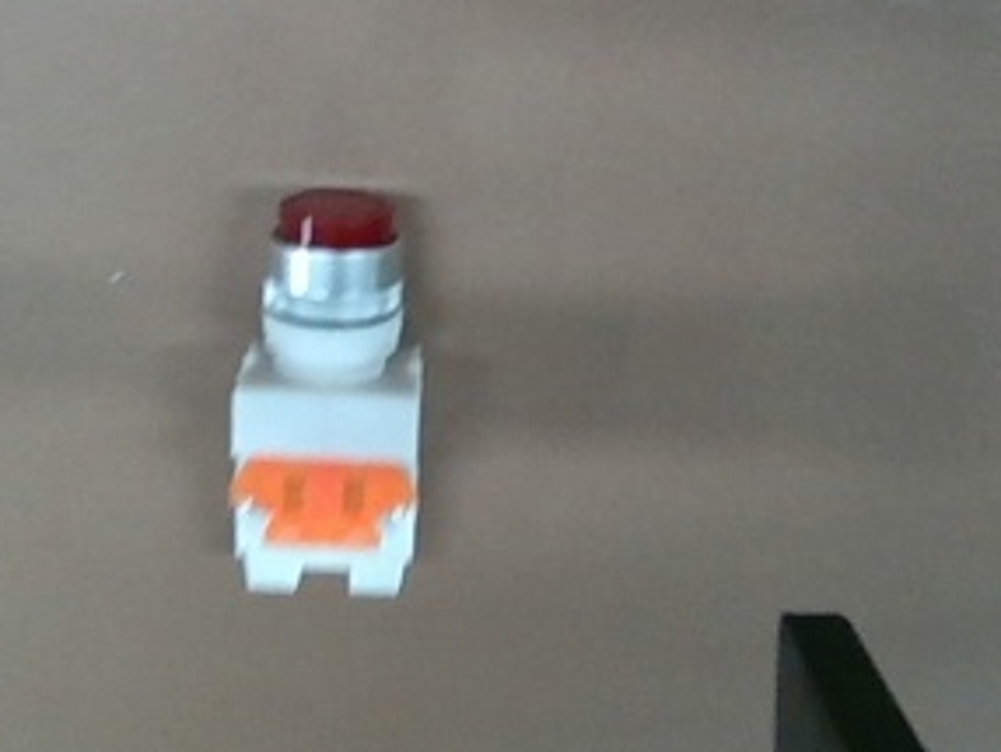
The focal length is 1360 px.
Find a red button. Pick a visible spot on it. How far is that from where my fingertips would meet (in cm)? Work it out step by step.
Where the fingertips would meet: at (377, 688), depth ~ 16.4 cm
Red button: at (316, 215), depth ~ 26.8 cm
Ahead = object depth - fingertip depth = 26.8 - 16.4 = 10.4 cm
Right of the fingertips ~ -1.8 cm
Down from the fingertips ~ -5.4 cm
Total distance = sqrt(ahead**2 + right**2 + down**2) = sqrt(10.4**2 + (-1.8)**2 + (-5.4)**2) = 11.9 cm
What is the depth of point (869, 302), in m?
0.297
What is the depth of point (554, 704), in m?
0.318
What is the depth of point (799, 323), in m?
0.297
